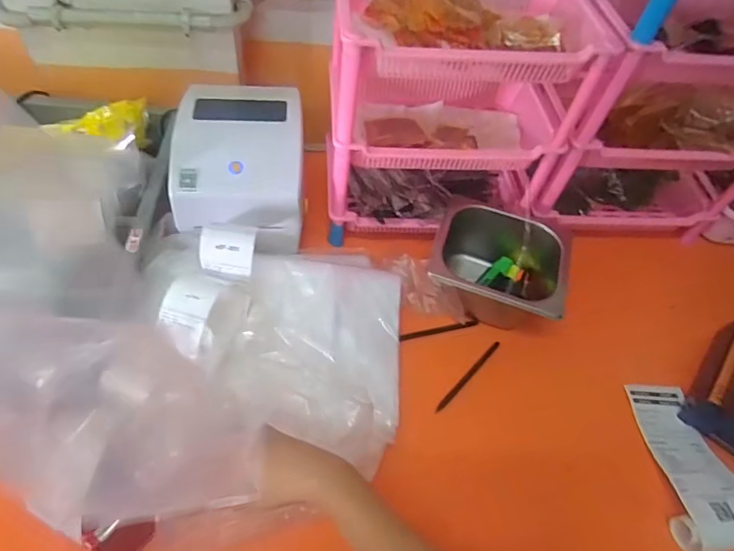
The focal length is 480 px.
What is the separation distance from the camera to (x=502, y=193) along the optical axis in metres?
0.786

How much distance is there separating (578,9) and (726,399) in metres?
0.492

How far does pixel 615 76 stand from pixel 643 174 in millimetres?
335

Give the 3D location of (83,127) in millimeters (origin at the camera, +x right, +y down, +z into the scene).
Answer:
(-368, -191, 596)

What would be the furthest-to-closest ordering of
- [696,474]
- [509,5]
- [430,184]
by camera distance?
[430,184], [509,5], [696,474]

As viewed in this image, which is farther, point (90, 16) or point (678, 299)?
point (678, 299)

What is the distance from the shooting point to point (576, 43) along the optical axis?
569 mm

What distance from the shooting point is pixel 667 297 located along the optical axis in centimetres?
85.3

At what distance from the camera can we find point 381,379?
591mm

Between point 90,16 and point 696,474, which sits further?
point 90,16

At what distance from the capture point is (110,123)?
1.969 ft

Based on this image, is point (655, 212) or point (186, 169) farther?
point (655, 212)

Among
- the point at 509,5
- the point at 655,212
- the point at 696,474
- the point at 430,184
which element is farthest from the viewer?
the point at 655,212

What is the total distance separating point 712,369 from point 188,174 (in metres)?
0.731

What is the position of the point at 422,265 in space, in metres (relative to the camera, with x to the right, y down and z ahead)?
(0.076, -0.014, 0.670)

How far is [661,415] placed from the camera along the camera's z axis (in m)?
0.636

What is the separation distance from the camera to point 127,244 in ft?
1.949

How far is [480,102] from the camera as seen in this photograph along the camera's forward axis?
31.19 inches

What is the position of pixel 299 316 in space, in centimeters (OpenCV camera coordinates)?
(-8.9, 5.4, 63.1)

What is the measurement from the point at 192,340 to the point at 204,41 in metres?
0.548

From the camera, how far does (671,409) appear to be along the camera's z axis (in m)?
0.651

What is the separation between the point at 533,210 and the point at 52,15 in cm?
75.6

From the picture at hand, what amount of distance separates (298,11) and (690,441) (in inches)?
33.17
